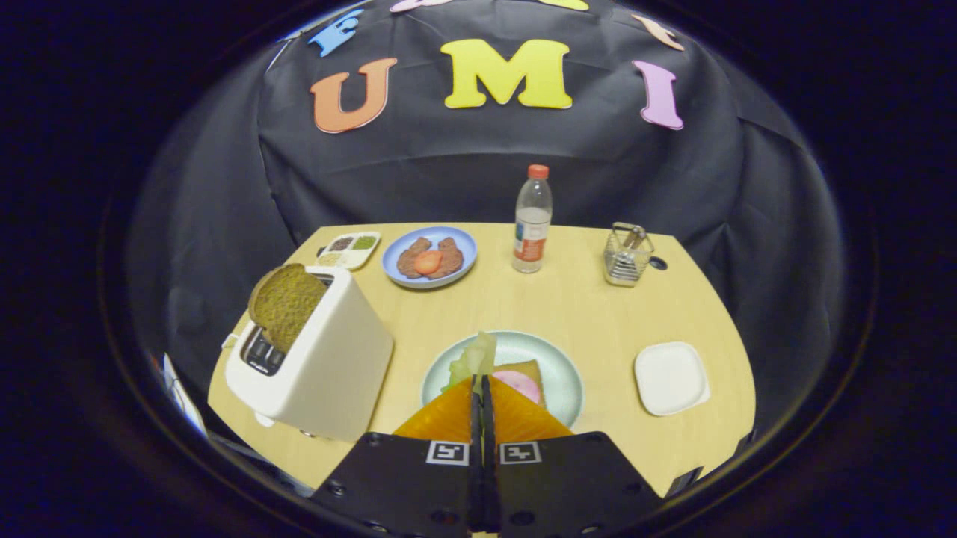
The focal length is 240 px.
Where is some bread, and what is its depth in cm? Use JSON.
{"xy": [290, 290], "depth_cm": 18.9}
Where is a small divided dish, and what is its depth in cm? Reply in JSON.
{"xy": [347, 251], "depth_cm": 52.7}
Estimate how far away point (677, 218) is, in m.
0.668
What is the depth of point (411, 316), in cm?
40.0
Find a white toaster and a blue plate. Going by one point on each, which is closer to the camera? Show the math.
White toaster: at (310, 387), depth ≈ 14.9 cm
Blue plate: at (437, 232), depth ≈ 57.8 cm
Depths: 14.9 < 57.8
Closer to the camera: white toaster
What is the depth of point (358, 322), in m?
0.247
